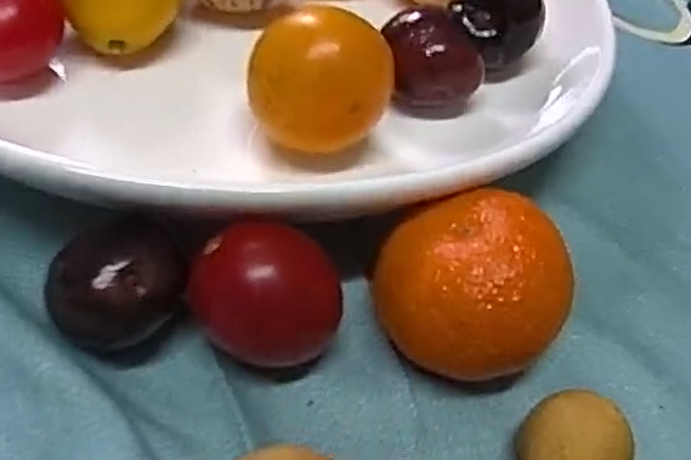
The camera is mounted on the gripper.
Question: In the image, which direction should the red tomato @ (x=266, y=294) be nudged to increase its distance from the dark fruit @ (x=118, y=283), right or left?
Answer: right

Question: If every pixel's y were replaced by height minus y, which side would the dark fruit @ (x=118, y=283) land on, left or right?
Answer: left

